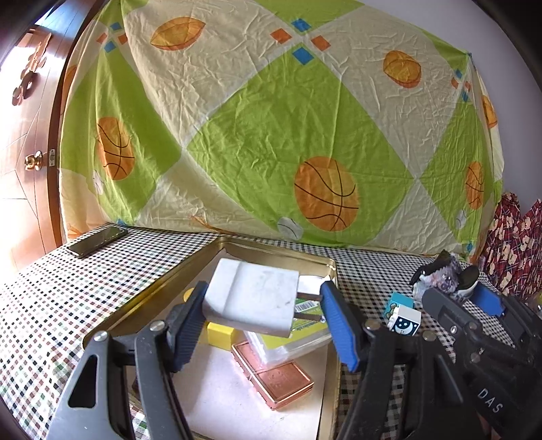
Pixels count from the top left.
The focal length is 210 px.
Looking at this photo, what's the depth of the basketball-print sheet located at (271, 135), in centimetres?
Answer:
38.1 centimetres
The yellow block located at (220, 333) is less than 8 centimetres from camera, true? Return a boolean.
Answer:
false
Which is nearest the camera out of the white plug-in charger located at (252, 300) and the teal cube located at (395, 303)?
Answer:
the white plug-in charger
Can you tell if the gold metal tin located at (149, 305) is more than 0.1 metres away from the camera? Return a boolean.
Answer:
true
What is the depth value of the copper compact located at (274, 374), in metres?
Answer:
0.143 metres
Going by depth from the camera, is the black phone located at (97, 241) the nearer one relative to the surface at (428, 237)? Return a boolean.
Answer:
true
